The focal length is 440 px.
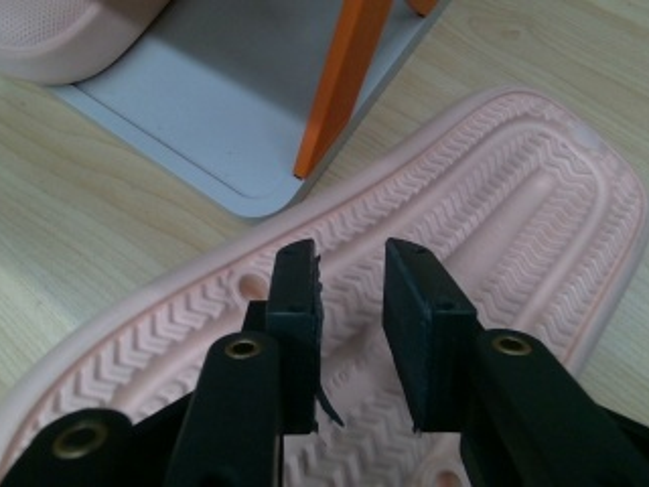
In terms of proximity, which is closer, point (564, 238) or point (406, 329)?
point (406, 329)

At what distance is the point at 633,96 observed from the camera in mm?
221

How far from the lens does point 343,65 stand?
16.9cm

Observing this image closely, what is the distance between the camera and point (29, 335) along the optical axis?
0.689 ft

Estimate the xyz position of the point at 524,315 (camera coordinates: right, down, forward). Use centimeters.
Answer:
(7.9, 2.9, 17.6)

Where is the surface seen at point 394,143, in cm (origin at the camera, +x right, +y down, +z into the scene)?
(3.5, -5.1, 22.3)

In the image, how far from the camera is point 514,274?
183mm

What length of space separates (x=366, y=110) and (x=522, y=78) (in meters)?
0.082

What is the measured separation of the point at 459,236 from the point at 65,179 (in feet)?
0.664

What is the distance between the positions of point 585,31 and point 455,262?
0.154 metres

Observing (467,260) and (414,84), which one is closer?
(467,260)

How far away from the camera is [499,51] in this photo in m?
0.233

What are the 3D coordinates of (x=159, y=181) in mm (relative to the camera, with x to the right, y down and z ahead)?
(-86, -32, 227)

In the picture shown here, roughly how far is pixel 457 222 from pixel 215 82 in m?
0.145

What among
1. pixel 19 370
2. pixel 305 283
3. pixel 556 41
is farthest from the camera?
pixel 556 41

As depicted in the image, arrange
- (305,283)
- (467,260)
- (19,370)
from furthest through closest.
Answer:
(19,370) > (467,260) > (305,283)

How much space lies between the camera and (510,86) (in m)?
0.221

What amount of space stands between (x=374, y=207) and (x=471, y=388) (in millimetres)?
117

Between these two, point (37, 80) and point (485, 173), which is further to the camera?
point (37, 80)

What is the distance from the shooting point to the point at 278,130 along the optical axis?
221mm

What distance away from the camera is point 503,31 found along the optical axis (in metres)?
0.236

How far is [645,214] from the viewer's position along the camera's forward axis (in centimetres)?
19.6

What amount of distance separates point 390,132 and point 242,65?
0.087 m
